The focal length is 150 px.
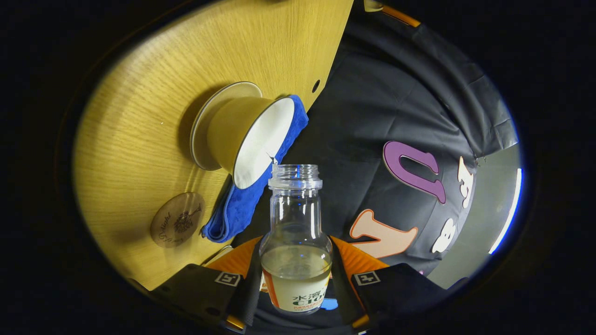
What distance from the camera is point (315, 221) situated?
9.7cm

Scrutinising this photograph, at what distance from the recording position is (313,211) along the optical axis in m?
0.095

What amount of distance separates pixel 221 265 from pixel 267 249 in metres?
0.038

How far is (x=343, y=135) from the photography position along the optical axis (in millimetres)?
512

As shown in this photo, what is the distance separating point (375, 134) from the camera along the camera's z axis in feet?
1.577

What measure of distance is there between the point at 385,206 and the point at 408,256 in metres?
0.321

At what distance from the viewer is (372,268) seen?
6.7cm

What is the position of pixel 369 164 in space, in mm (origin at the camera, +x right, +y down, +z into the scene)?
(254, -27, 496)

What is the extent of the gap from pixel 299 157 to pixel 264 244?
0.450 meters

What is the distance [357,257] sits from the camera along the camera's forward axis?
3.38 inches

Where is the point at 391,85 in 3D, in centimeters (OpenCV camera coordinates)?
(38.1, -40.0, 42.2)

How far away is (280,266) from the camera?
81 millimetres

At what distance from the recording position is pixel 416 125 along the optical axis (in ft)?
1.611

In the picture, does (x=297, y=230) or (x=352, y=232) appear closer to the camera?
(x=297, y=230)

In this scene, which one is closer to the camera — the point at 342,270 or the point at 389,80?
the point at 342,270

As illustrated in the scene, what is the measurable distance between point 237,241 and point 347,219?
1.362ft
